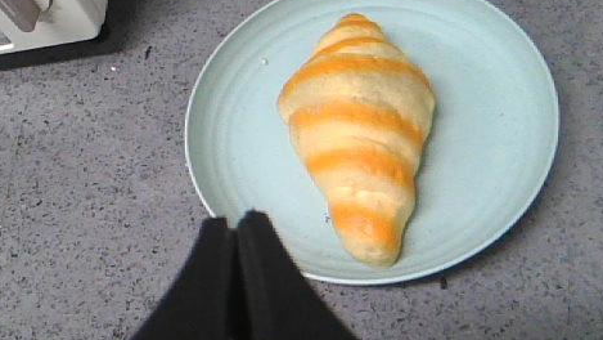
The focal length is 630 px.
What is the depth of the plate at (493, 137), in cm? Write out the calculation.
Real span ≈ 19.6 cm
Edge pixels: (231, 32), (519, 217)
Apparent span = √((519 - 231)² + (217 - 32)²) = 342 px
Distance = focal length · real span / apparent span = 630 · 19.6 / 342 = 36.1 cm
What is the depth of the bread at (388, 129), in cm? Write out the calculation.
Real span ≈ 7.4 cm
Edge pixels: (309, 169), (433, 107)
Apparent span = √((433 - 309)² + (169 - 107)²) = 139 px
Distance = focal length · real span / apparent span = 630 · 7.4 / 139 = 33.5 cm
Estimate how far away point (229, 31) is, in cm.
44.2
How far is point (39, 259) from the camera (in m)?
0.371
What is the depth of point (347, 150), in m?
0.315
